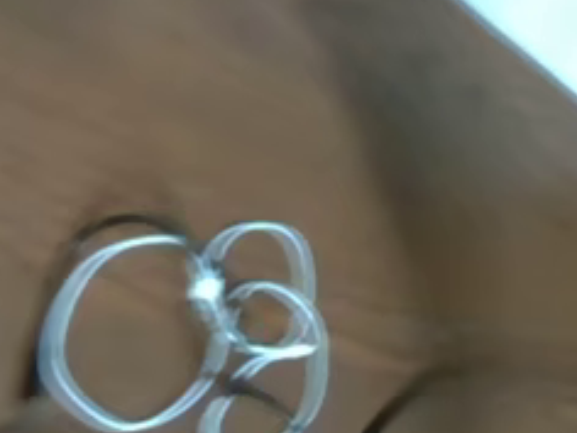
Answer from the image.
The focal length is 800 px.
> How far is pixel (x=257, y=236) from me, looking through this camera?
approx. 54.4 centimeters
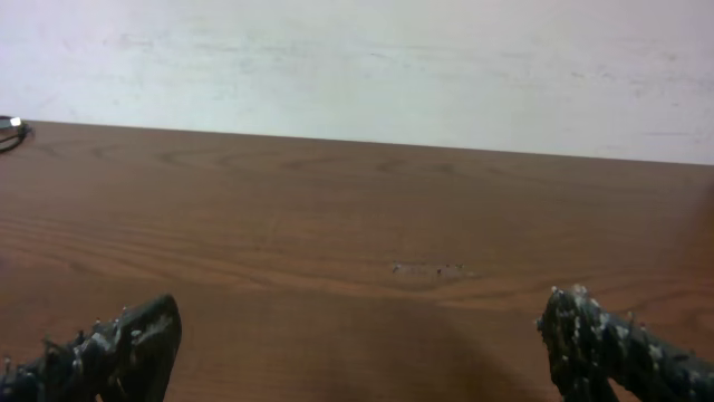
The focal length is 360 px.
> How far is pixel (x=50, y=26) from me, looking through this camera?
approx. 56.4 centimeters
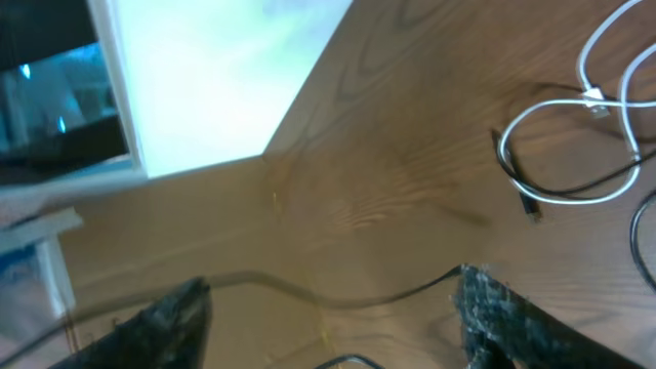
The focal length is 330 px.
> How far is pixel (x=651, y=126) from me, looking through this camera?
approx. 27.9 centimeters
